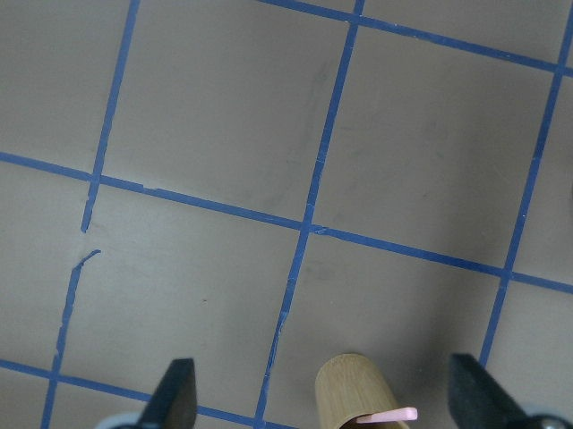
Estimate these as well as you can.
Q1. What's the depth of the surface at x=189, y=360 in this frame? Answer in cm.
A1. 14.0

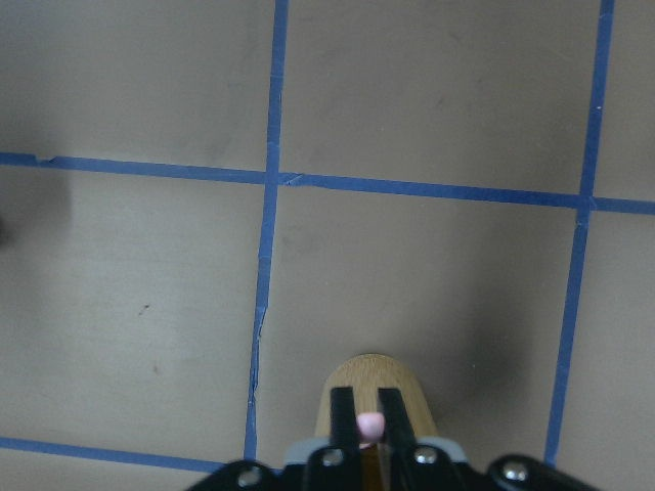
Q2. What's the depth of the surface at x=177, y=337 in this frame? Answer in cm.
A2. 38.1

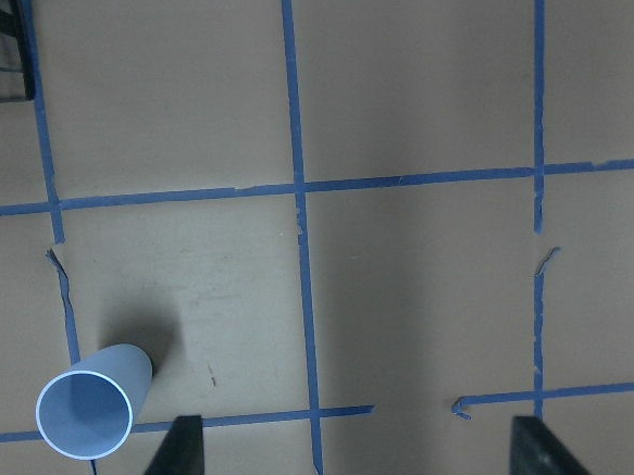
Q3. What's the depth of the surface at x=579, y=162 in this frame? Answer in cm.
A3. 50.8

